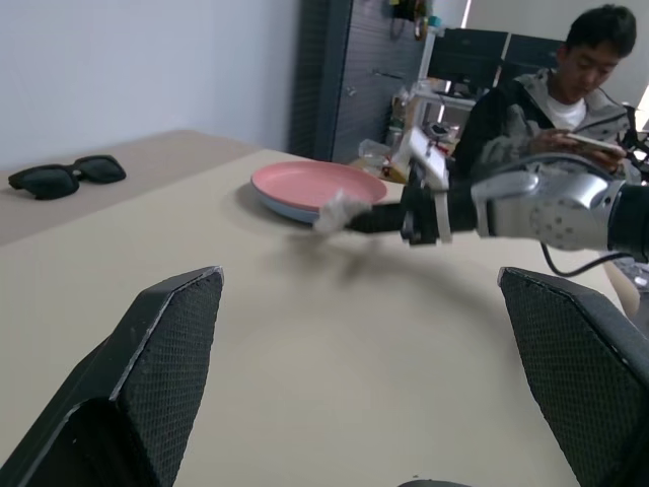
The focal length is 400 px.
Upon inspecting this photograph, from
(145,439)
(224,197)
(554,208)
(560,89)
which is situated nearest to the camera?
(145,439)

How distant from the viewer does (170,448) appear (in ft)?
0.228

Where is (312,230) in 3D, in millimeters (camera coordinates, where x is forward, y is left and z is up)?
(504, 15, 19)

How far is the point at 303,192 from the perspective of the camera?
1.984ft

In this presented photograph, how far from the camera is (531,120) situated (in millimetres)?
1080

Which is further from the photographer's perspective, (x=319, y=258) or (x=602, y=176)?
(x=319, y=258)

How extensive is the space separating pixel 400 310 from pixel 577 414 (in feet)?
1.013

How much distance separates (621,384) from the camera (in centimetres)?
6.1

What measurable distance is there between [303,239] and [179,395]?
1.332ft

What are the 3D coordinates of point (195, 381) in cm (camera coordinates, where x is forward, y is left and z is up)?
(8.2, 2.6, -2.8)

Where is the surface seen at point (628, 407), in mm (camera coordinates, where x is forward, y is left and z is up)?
(61, -46, -25)

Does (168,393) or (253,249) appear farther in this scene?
(253,249)

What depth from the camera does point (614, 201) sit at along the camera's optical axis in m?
0.328

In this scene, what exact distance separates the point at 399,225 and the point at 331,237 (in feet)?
0.330

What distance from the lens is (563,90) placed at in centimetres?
101.7

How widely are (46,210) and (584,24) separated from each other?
115.2cm

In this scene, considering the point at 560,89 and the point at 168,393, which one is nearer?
the point at 168,393

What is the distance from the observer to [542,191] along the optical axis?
0.356 meters

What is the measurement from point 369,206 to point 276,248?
0.375ft

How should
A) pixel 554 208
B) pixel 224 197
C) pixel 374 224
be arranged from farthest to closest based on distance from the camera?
pixel 224 197 > pixel 374 224 > pixel 554 208

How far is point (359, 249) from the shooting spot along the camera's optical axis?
478mm

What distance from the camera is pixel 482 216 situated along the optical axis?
384 millimetres

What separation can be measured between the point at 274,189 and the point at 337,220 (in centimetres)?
17.1
